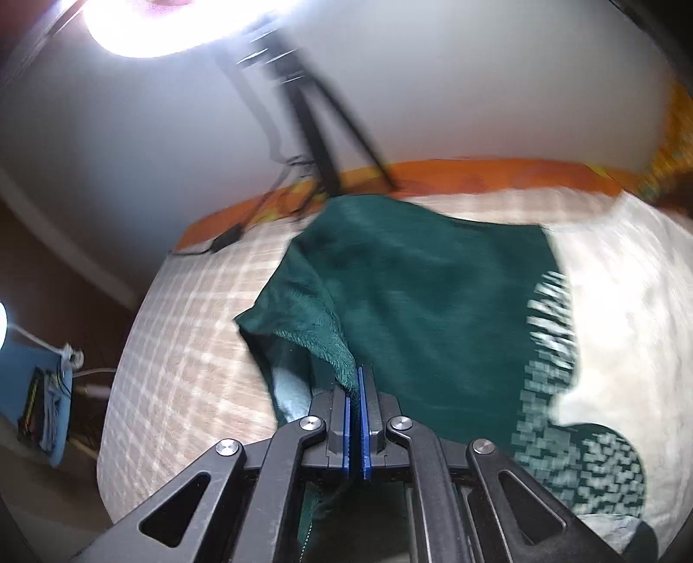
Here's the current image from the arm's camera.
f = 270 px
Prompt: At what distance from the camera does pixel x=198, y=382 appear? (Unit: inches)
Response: Around 9.7 inches.

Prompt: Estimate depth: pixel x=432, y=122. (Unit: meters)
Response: Around 0.218 meters.

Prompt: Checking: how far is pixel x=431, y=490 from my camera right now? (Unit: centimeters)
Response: Around 4.8 centimeters.

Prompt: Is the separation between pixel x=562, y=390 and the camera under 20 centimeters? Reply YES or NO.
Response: YES.

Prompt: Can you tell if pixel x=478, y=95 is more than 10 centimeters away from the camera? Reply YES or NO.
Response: YES.

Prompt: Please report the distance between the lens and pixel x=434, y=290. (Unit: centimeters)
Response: Around 18.1 centimeters.

